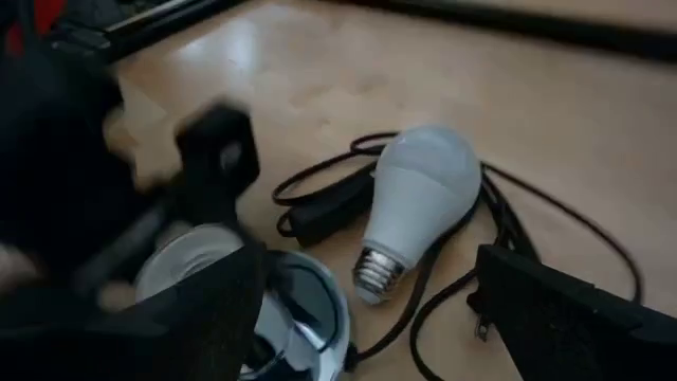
**Question:** Distance of the silvery disc near 307,318 relative to pixel 390,252?
A: 5.1 cm B: 3.6 cm C: 1.7 cm D: 2.5 cm
**Answer:** A

**Question:** Work out how far pixel 390,252 is from the camera's viewpoint.
A: 10.0 cm B: 16.9 cm
**Answer:** B

**Question:** Determine whether pixel 517,219 or the white lightbulb near 418,196 is closer to the camera.
A: pixel 517,219 B: the white lightbulb near 418,196
**Answer:** B

**Question:** Is it the case that pixel 161,222 lies farther from the camera than pixel 136,98?
A: Yes B: No
**Answer:** B

